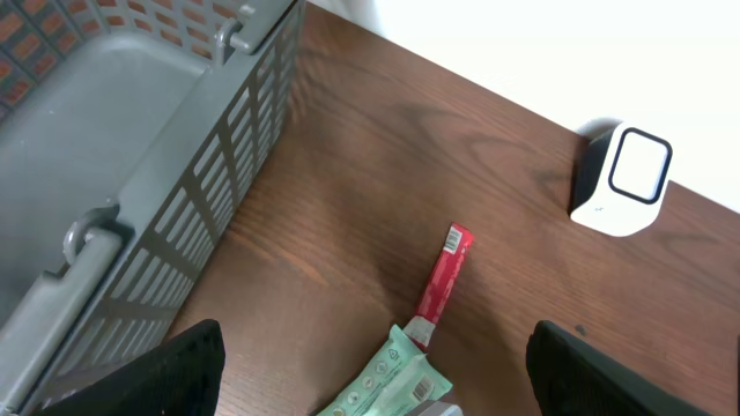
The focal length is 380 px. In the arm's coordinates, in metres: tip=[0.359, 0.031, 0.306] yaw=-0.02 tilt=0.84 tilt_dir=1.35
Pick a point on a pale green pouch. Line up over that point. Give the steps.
Pale green pouch: pixel (399, 381)
Spot straight below the gripper: (299, 348)
Offset right in the image ≈ 0.098 m
Offset up in the image ≈ -0.030 m
Image right, in the arm's axes = (cos(yaw), sin(yaw)) = (cos(-0.02), sin(-0.02)) = (1.000, -0.020)
Image up, in the arm's axes = (-sin(yaw), cos(yaw)) = (0.020, 1.000)
Move = offset right * image right + offset up * image up = 0.098 * (1.000, -0.020) + (-0.030) * (0.020, 1.000) = (0.097, -0.032) m
New position = tip + move = (0.359, 0.031) + (0.097, -0.032) = (0.456, -0.001) m
Distance to move = sqrt(0.097^2 + (-0.032)^2) = 0.102 m
Already lined up (within 0.02 m)? 0.102 >= 0.02, so no
